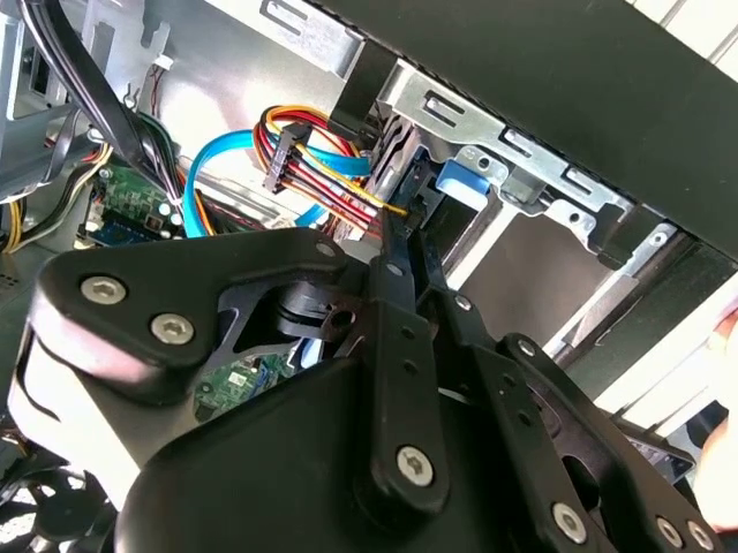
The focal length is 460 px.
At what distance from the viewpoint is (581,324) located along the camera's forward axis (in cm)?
15.6

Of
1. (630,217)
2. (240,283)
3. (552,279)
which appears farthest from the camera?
(552,279)

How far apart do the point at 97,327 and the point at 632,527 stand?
0.09 m

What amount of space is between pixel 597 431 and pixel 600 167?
2.76 inches

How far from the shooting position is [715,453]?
0.41 metres

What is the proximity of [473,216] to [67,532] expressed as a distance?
35.3 centimetres

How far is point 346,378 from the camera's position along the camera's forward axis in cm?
8.4

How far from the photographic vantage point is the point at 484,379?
0.09 m

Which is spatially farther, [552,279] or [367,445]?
[552,279]

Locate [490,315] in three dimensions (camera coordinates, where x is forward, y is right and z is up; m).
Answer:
(0.259, 0.070, -0.023)

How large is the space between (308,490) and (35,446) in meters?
0.39

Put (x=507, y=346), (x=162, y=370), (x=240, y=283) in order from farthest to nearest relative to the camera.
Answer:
(x=507, y=346), (x=240, y=283), (x=162, y=370)

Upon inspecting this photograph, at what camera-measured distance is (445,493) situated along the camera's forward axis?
6.4cm

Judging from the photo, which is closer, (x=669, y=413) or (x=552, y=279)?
(x=552, y=279)

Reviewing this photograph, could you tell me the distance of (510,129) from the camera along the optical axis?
0.12m

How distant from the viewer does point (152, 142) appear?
222mm

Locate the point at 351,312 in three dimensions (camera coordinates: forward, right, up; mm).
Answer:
(113, -4, -10)

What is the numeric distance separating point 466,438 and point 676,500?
1.69 inches

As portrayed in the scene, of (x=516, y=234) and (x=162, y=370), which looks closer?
(x=162, y=370)

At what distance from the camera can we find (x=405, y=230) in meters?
0.14

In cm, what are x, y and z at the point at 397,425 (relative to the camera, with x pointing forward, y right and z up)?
(7.0, 0.5, -2.3)

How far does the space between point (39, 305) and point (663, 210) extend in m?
0.15

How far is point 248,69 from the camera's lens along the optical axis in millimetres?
275
